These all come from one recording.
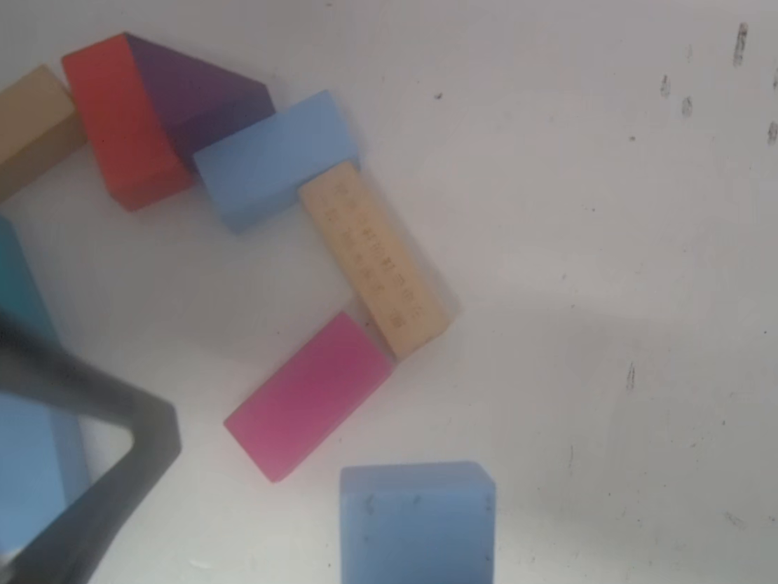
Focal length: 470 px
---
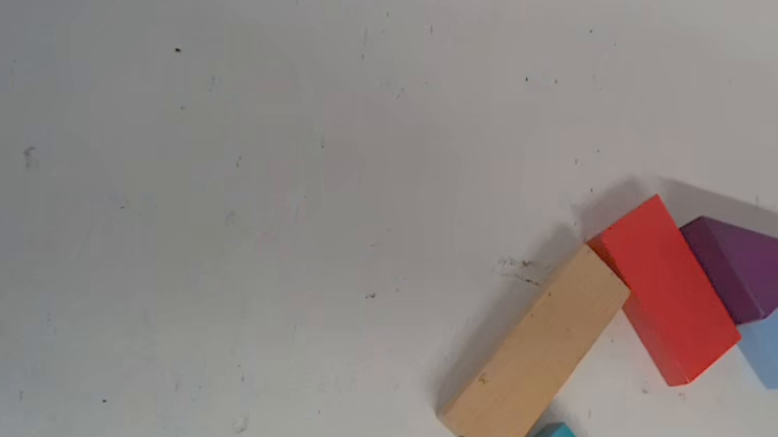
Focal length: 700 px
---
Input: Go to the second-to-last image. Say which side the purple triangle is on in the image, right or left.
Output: left
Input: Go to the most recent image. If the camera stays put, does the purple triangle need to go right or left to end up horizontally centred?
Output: left
